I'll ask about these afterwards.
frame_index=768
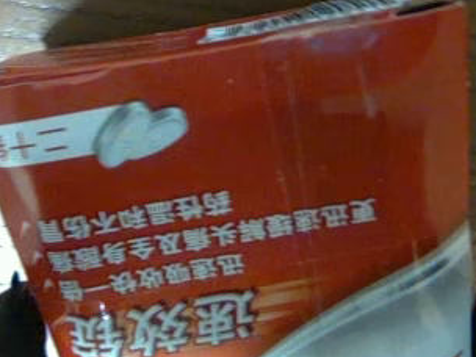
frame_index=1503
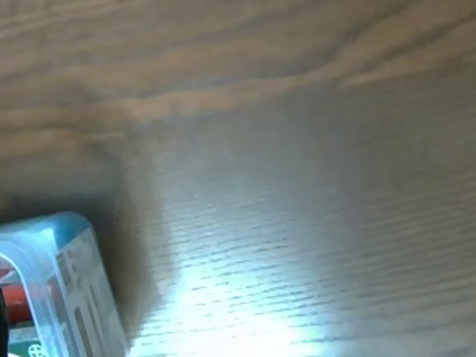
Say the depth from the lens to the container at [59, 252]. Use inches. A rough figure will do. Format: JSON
{"result_in": 11}
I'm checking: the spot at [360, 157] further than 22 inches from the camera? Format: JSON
{"result": false}
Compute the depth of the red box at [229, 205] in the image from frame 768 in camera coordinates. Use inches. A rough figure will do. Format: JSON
{"result_in": 3}
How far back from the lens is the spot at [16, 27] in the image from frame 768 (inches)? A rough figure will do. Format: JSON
{"result_in": 4}
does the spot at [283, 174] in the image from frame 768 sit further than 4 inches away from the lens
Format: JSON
{"result": false}
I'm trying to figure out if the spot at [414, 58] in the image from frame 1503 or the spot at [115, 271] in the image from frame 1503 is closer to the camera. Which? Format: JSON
{"result": "spot at [414, 58] in the image from frame 1503"}
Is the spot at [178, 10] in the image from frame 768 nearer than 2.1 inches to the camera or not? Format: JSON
{"result": false}
